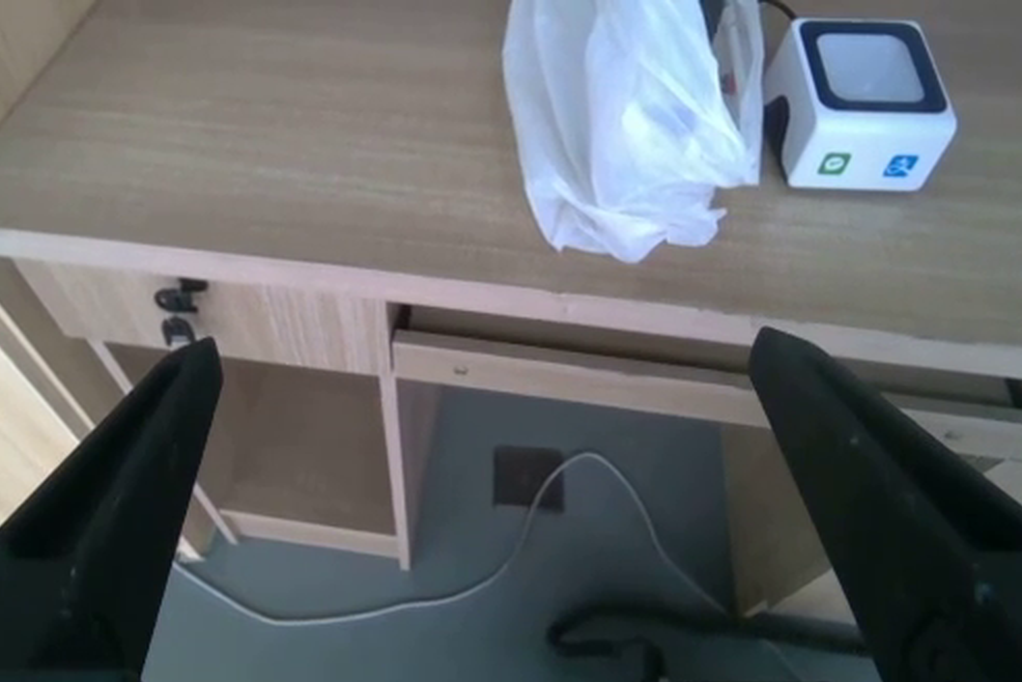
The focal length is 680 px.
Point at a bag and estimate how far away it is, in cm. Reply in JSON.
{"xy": [637, 137], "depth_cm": 36.4}
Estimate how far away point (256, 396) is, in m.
1.035
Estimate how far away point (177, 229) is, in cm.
44.3
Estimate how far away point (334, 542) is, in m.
1.001
